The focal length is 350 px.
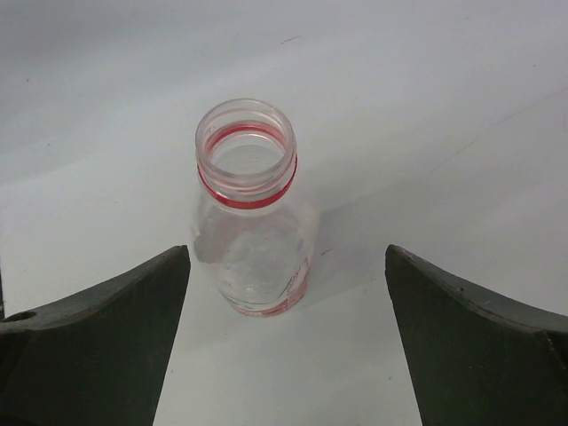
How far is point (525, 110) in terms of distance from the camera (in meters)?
0.32

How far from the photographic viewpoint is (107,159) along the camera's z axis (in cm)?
31.3

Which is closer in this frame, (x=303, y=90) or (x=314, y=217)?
(x=314, y=217)

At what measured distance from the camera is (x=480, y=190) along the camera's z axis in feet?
0.94

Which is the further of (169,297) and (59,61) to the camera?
(59,61)

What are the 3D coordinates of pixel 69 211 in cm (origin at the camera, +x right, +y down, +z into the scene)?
(-18.5, -0.3, 29.1)

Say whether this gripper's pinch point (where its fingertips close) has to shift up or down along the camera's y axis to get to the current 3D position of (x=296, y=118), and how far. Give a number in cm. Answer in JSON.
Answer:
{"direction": "up", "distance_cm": 10.8}

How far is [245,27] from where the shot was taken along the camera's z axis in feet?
1.26

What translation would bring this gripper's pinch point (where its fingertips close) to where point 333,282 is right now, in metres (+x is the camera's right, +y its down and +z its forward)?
(0.035, 0.033, 0.107)

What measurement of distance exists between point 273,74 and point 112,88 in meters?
0.17

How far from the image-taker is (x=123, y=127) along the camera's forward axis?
0.33m

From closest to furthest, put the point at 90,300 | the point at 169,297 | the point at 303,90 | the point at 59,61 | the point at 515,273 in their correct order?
the point at 90,300 → the point at 169,297 → the point at 515,273 → the point at 303,90 → the point at 59,61

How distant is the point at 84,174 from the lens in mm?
306

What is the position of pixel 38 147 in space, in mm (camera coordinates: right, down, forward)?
(-234, -63, 321)

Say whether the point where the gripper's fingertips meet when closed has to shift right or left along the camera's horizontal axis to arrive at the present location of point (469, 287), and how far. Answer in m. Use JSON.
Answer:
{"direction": "right", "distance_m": 0.052}

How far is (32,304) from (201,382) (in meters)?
0.14

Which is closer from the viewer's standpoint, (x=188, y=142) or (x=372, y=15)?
(x=188, y=142)

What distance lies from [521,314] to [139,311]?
99 mm

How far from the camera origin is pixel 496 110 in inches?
12.73

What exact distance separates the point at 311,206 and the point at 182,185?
0.367 ft

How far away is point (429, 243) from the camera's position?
267 millimetres

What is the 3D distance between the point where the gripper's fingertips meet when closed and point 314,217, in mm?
133

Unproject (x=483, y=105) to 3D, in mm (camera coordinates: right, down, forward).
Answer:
(185, -105, 326)

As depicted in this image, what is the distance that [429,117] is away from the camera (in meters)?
0.32

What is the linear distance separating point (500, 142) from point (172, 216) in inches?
11.54

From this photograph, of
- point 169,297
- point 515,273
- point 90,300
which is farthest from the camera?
point 515,273

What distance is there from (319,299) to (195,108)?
0.707ft
